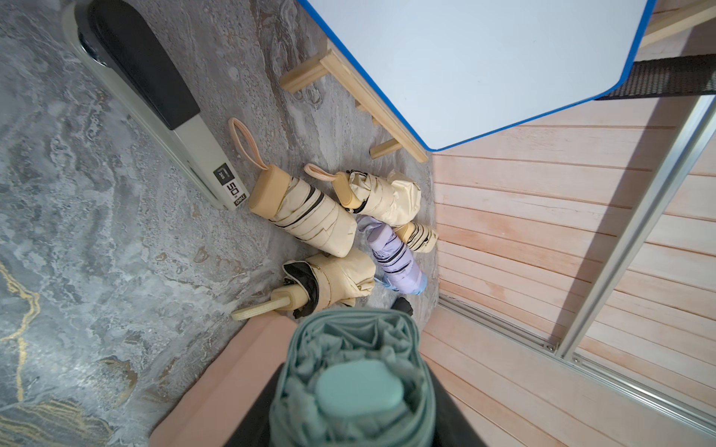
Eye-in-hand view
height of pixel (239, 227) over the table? 0 millimeters.
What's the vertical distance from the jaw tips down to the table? 217 millimeters.
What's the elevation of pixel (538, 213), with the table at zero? 216 millimeters.
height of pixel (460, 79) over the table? 153 millimeters.
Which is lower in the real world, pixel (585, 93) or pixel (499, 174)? Pixel (499, 174).
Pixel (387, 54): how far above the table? 112 millimeters.
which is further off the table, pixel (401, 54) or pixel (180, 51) Pixel (401, 54).
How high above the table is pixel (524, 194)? 184 millimeters.
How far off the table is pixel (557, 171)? 230 millimeters.
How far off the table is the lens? 263 millimeters.
